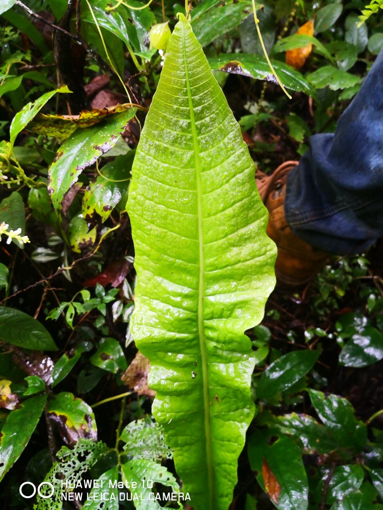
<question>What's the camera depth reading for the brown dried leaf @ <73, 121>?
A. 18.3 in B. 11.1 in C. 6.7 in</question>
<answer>A. 18.3 in</answer>
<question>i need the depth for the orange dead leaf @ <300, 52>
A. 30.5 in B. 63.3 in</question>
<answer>A. 30.5 in</answer>
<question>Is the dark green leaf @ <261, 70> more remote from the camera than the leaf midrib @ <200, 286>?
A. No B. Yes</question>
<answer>B. Yes</answer>
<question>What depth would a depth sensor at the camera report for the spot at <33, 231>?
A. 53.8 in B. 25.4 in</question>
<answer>B. 25.4 in</answer>
